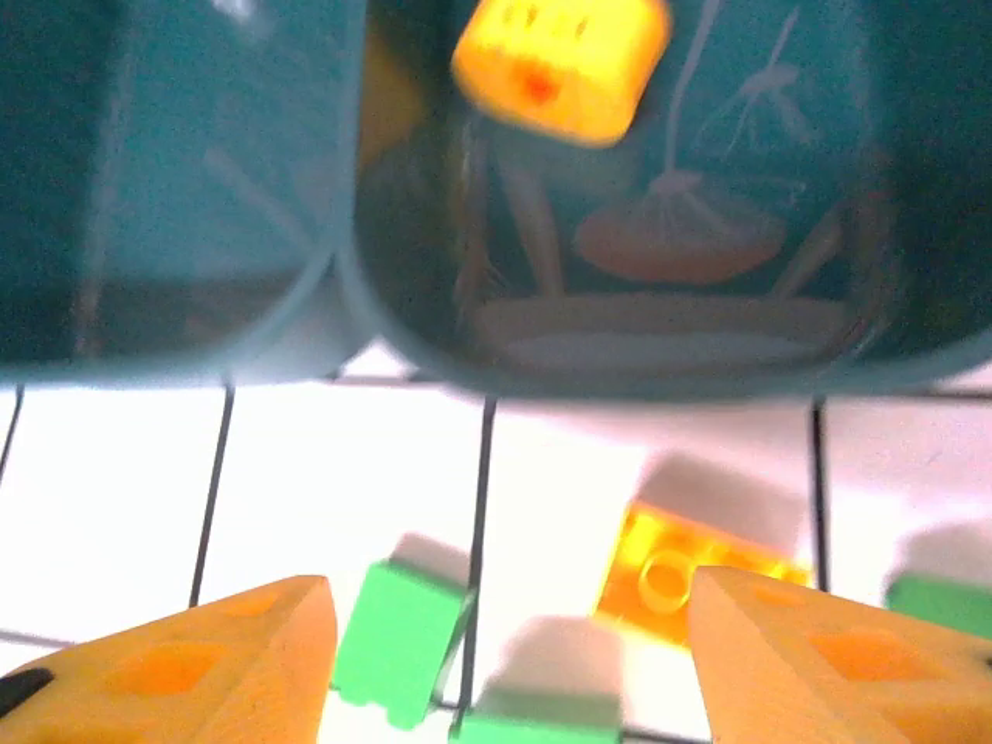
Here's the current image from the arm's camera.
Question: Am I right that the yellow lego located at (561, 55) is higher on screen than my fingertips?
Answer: Yes.

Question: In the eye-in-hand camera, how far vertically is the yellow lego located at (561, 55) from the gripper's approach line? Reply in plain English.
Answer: About 3.1 in up.

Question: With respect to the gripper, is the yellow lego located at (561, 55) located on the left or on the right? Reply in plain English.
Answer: right

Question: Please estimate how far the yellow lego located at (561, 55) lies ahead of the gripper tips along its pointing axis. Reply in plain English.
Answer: It's 5.3 in.

